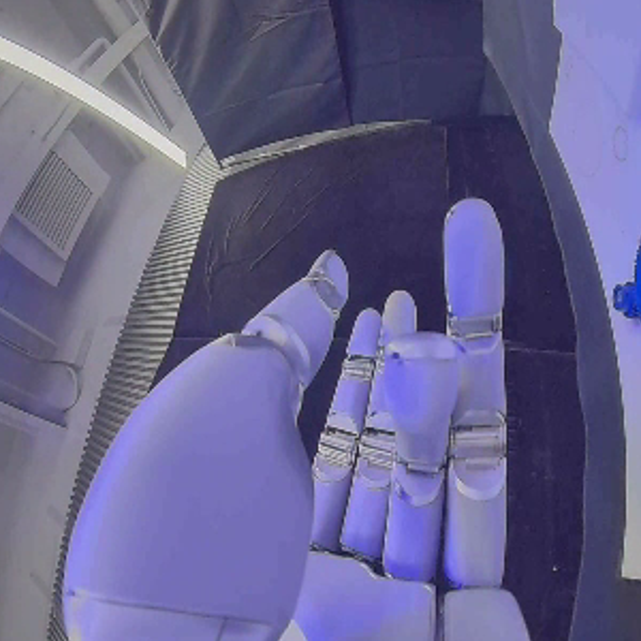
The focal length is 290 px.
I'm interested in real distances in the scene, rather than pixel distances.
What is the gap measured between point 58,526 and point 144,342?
107.3 cm

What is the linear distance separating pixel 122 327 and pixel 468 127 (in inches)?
68.87

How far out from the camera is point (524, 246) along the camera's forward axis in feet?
2.335

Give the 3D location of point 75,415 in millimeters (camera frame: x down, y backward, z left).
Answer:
(391, -1258, 1410)

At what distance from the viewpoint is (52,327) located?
1.195 meters

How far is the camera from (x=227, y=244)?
1.183 m

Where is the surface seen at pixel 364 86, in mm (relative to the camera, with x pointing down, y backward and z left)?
(-695, -977, -175)

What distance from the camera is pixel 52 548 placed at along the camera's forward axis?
962 millimetres

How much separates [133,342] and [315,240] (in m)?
0.989

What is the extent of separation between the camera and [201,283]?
116.7 centimetres

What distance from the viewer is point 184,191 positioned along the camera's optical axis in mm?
1562

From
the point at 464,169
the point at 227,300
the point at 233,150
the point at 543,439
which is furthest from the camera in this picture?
the point at 233,150

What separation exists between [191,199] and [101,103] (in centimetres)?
64.6

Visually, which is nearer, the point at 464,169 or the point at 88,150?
the point at 464,169

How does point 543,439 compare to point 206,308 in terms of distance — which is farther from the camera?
point 206,308

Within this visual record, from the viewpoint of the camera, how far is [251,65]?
3.198ft

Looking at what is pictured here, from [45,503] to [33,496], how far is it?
84mm

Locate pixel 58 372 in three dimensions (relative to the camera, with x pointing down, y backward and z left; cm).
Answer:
(18.4, -125.6, 152.8)

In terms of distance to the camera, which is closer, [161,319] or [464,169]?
[464,169]

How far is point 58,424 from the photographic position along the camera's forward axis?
47.62 inches

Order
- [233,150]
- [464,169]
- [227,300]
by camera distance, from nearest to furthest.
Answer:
[464,169]
[227,300]
[233,150]

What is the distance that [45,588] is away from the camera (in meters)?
0.843

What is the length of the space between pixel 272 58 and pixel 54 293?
149.8 centimetres
